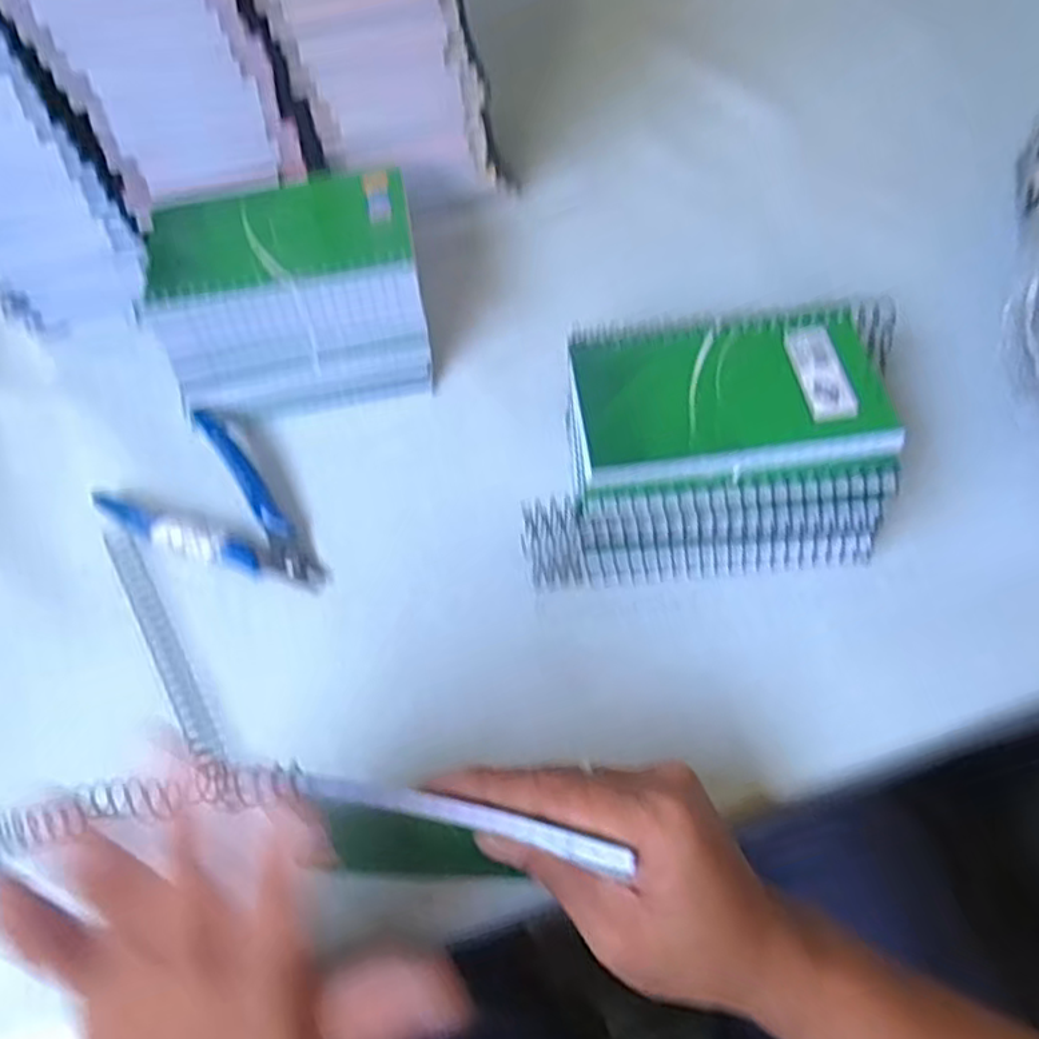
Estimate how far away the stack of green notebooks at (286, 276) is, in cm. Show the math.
Edge pixels: (141, 308), (425, 308)
Actual span across the line of sight ~ 15.1 cm
Span in pixels = 425 - 141 = 284 px
Focal length ~ 840 px
Distance = focal length * actual span / span in pixels = 840 * 15.1 / 284 = 44.7 cm
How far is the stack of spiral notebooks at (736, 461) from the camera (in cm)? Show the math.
Edge pixels: (523, 506), (900, 471)
Actual span across the line of sight ~ 17.5 cm
Span in pixels = sqrt((900 - 523)**2 + (506 - 471)**2) = 379 px
Distance = focal length * actual span / span in pixels = 840 * 17.5 / 379 = 38.8 cm
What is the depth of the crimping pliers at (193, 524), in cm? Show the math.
Edge pixels: (192, 414), (325, 583)
Actual span across the line of sight ~ 10.4 cm
Span in pixels = sqrt((325 - 192)**2 + (583 - 414)**2) = 215 px
Distance = focal length * actual span / span in pixels = 840 * 10.4 / 215 = 40.6 cm
